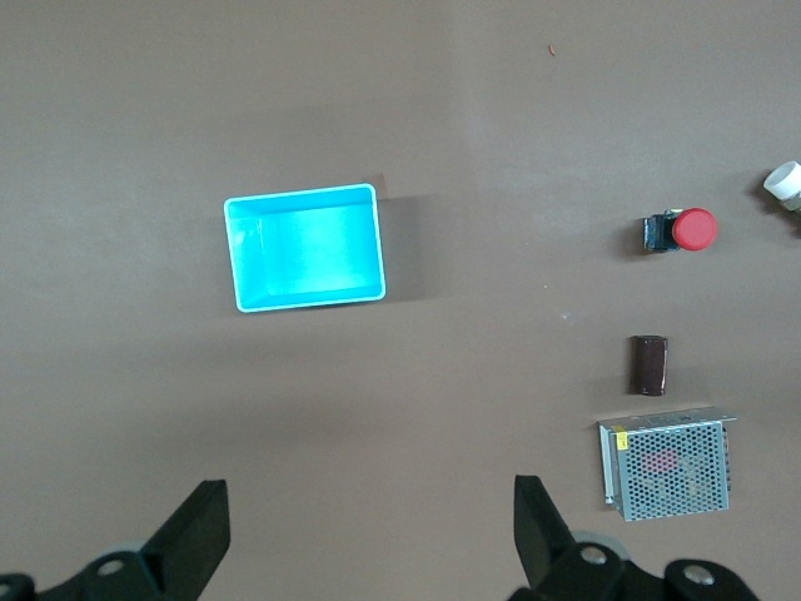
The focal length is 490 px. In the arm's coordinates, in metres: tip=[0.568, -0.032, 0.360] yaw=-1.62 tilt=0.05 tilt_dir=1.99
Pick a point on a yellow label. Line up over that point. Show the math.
Yellow label: at (621, 435)
Spot straight below the gripper: (411, 323)
Offset right in the image ≈ 0.217 m
Offset up in the image ≈ -0.114 m
Image right, in the arm's axes = (cos(yaw), sin(yaw)) = (cos(-1.62), sin(-1.62)) = (-0.049, -0.999)
Image up, in the arm's axes = (-sin(yaw), cos(yaw)) = (0.999, -0.049)
Move = offset right · image right + offset up · image up = 0.217 · (-0.049, -0.999) + (-0.114) · (0.999, -0.049) = (-0.125, -0.211) m
New position = tip + move = (0.568, -0.032) + (-0.125, -0.211) = (0.443, -0.243) m
Distance to move = √((-0.125)² + (-0.211)²) = 0.245 m
Already lined up (within 0.02 m)? 0.245 ≥ 0.02, so no
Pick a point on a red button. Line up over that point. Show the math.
Red button: at (693, 226)
Spot straight below the gripper: (411, 323)
Offset right in the image ≈ 0.262 m
Offset up in the image ≈ 0.097 m
Image right, in the arm's axes = (cos(yaw), sin(yaw)) = (cos(-1.62), sin(-1.62)) = (-0.049, -0.999)
Image up, in the arm's axes = (-sin(yaw), cos(yaw)) = (0.999, -0.049)
Move = offset right · image right + offset up · image up = 0.262 · (-0.049, -0.999) + 0.097 · (0.999, -0.049) = (0.084, -0.266) m
New position = tip + move = (0.568, -0.032) + (0.084, -0.266) = (0.652, -0.298) m
Distance to move = √(0.084² + (-0.266)²) = 0.279 m
Already lined up (within 0.02 m)? 0.279 ≥ 0.02, so no
